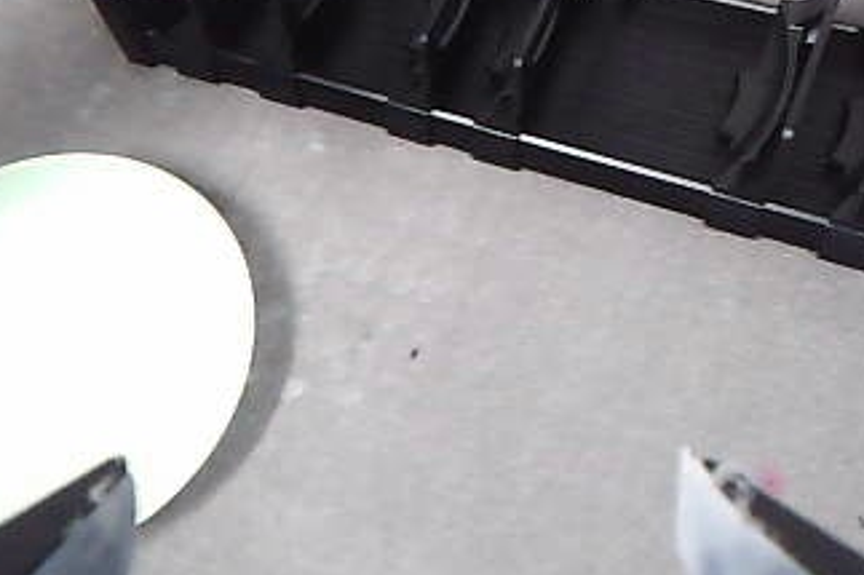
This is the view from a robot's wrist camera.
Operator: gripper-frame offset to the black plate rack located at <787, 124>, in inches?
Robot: 5.9in to the right, 2.4in down, 15.4in forward
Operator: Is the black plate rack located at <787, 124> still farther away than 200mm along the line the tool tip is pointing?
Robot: Yes
